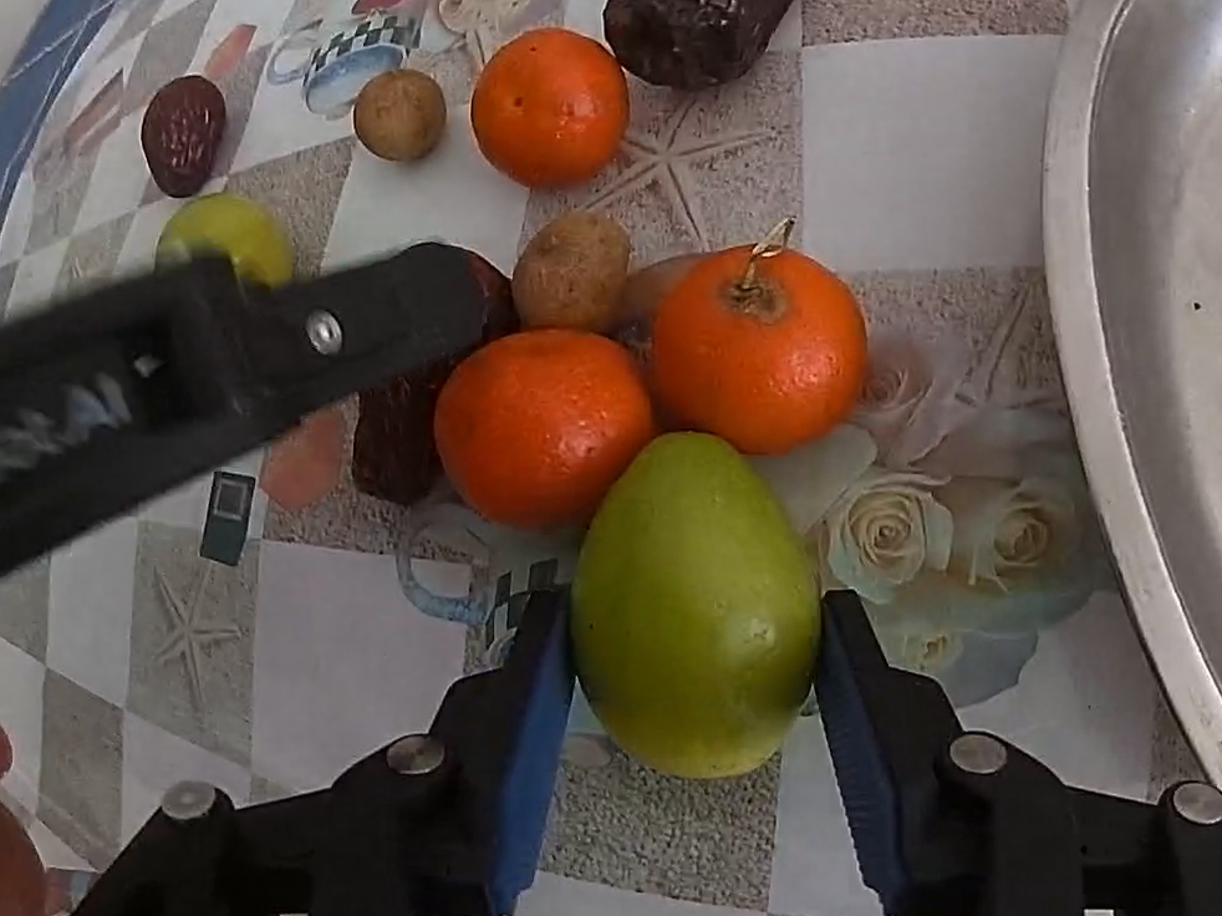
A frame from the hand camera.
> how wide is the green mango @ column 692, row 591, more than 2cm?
yes
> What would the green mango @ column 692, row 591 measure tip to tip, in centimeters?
5.4
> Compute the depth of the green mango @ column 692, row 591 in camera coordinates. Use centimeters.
10.5
